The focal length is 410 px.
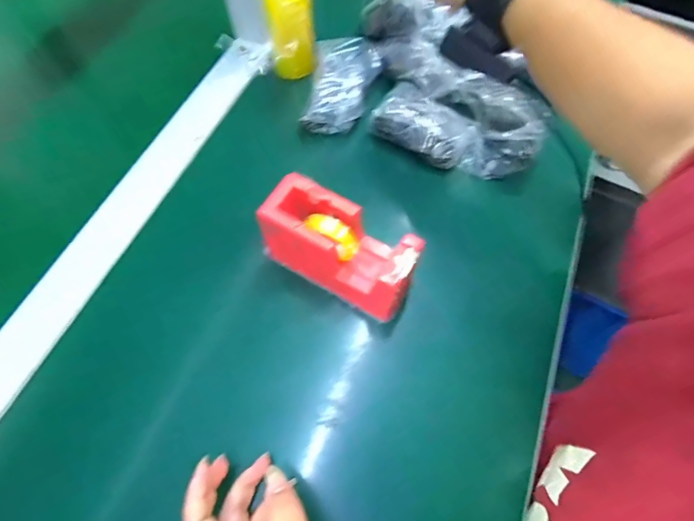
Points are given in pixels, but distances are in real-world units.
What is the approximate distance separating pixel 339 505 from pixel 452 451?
10.5cm

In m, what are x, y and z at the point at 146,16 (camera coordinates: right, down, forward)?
(-0.366, -0.445, 0.748)

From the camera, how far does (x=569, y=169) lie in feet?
1.33

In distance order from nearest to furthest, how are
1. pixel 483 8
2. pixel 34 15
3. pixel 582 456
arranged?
pixel 582 456 → pixel 483 8 → pixel 34 15

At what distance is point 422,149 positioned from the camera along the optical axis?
1.400 ft

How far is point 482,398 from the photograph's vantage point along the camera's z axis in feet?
1.19

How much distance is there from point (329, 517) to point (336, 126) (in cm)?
36.7

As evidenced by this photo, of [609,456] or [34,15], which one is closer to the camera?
[609,456]

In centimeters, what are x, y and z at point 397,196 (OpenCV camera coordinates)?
(5.7, -7.2, 46.0)

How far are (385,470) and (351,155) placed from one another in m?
0.32

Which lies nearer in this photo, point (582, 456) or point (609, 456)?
point (609, 456)

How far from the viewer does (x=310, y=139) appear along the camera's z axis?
47.5 centimetres

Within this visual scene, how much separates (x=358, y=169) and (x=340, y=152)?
0.03m

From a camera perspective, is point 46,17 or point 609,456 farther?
point 46,17

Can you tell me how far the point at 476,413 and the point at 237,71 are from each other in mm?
447

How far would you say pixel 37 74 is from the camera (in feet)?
2.26

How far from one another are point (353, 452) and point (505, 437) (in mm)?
130

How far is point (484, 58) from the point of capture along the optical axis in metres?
0.35

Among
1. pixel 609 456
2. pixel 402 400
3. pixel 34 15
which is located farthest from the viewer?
pixel 34 15

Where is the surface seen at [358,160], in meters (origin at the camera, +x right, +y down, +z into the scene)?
(0.013, -0.114, 0.468)

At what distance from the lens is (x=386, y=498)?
33.9 cm

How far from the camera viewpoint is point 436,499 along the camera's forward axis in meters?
0.34

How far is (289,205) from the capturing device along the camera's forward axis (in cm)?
32.5
